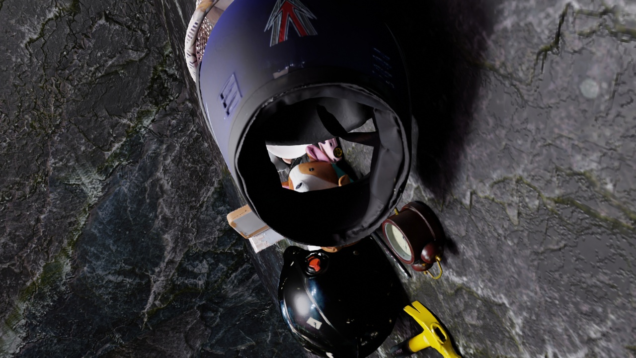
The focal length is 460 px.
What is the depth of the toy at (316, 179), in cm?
84.7
